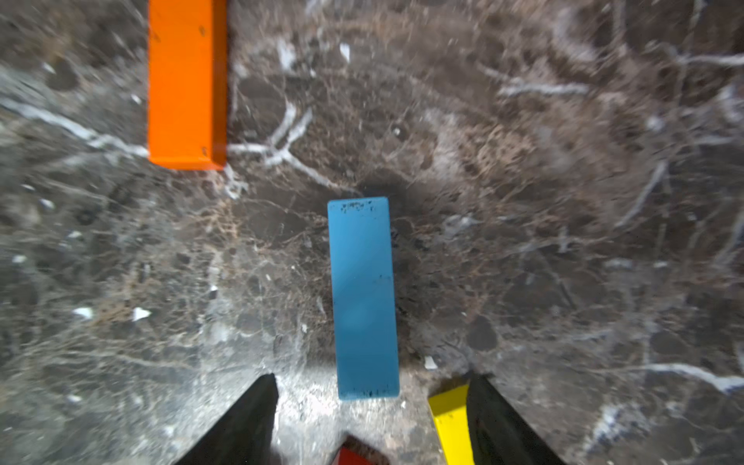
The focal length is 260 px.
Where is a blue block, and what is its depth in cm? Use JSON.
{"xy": [357, 217], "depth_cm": 12.0}
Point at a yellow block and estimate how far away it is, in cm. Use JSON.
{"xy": [445, 404], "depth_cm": 12.7}
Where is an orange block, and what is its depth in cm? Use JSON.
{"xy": [187, 23], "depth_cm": 12.0}
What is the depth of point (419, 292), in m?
0.135
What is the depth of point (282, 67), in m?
0.135
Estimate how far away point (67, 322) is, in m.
0.131
